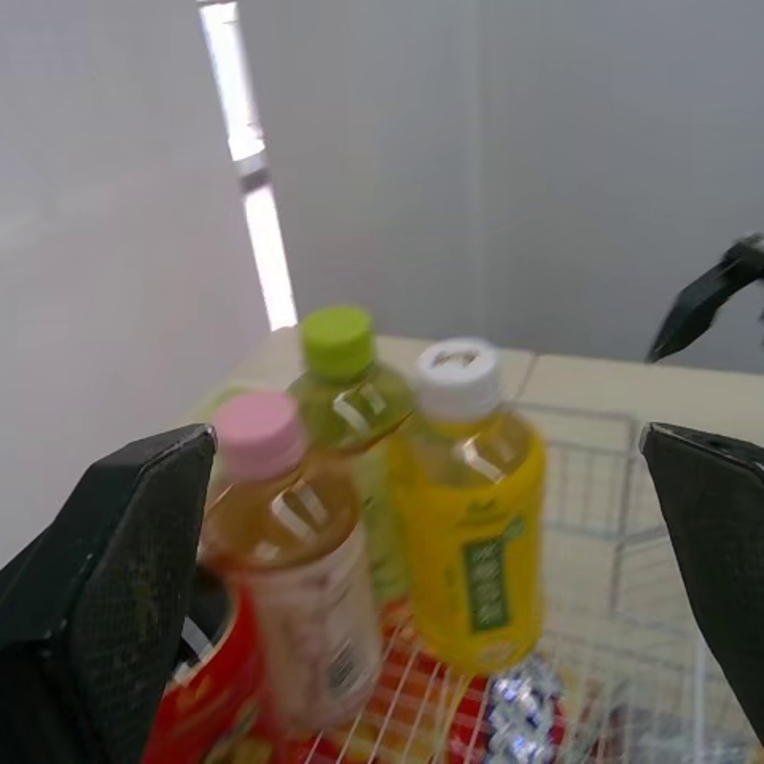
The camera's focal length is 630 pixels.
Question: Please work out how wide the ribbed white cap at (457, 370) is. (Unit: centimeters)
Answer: 3.0

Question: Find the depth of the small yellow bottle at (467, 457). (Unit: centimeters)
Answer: 23.2

